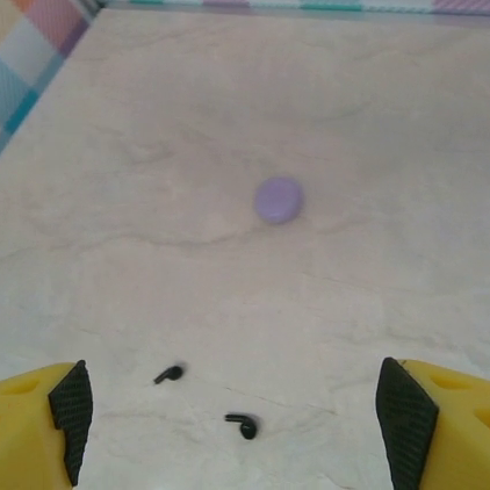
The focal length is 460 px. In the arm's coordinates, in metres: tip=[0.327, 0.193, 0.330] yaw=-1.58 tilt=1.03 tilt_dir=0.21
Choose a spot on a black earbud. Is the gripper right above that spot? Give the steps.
Black earbud: pixel (247, 425)
Where the gripper would land: (379, 453)
Error right in the image: about -0.104 m
Error up in the image: about 0.024 m
Image right, in the arm's axes = (cos(yaw), sin(yaw)) = (cos(-1.58), sin(-1.58)) = (-0.009, -1.000)
Image up, in the arm's axes = (-sin(yaw), cos(yaw)) = (1.000, -0.009)
Move = error right * image right + error up * image up = -0.104 * (-0.009, -1.000) + 0.024 * (1.000, -0.009) = (0.025, 0.104) m
Goal = tip + move = (0.327, 0.193) + (0.025, 0.104) = (0.352, 0.297) m
Length of the move = sqrt(0.025^2 + 0.104^2) = 0.107 m
Lined up (within 0.02 m)? 0.107 >= 0.02, so no
